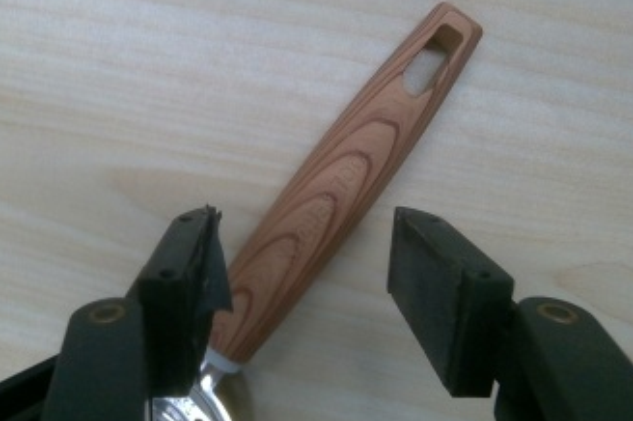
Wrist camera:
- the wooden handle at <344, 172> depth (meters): 0.128
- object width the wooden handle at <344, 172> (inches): 1.0
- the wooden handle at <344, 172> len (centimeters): 12.6
